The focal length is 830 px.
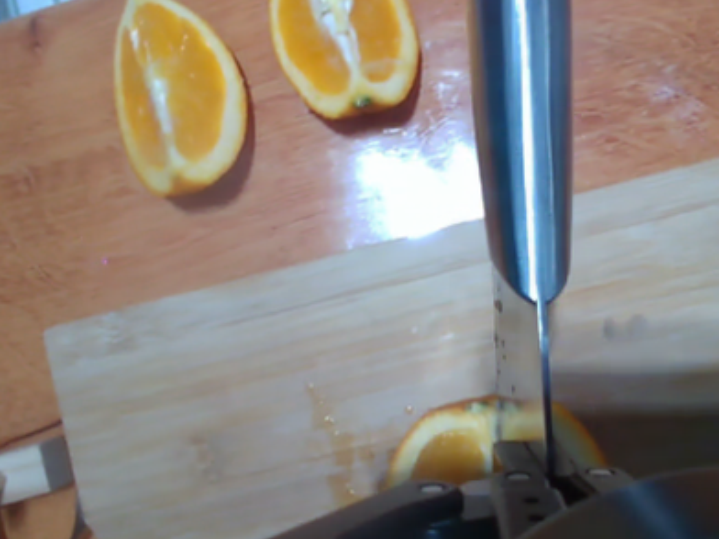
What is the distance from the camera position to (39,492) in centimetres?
32.9

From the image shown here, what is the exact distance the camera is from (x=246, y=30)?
34.1cm

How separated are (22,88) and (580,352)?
252 millimetres

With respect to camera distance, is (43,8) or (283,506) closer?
(283,506)

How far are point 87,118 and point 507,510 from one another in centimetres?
27.7

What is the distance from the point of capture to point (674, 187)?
29.7 centimetres

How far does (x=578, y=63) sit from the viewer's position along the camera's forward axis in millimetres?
321

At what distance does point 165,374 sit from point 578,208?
16.9 centimetres

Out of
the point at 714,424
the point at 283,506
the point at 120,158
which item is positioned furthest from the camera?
the point at 120,158

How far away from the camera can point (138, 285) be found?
1.132 ft

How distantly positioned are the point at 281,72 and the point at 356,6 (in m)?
0.050

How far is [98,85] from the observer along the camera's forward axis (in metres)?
0.350

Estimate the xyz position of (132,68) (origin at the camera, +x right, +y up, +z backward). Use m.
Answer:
(-0.086, 0.076, -0.320)

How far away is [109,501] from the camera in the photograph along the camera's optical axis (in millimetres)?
326

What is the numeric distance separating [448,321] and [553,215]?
145 mm

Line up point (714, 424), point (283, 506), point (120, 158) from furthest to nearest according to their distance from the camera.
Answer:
point (120, 158)
point (283, 506)
point (714, 424)

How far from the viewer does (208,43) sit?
32.4 centimetres

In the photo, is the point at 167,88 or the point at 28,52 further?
the point at 28,52

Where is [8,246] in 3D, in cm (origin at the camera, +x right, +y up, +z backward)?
(-14.7, 1.0, -35.4)

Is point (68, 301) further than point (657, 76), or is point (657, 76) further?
point (68, 301)

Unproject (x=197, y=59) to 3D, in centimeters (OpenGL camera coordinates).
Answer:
(-6.2, 8.0, -31.9)

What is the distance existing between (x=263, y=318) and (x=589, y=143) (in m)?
0.143

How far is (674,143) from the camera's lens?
1.031 ft
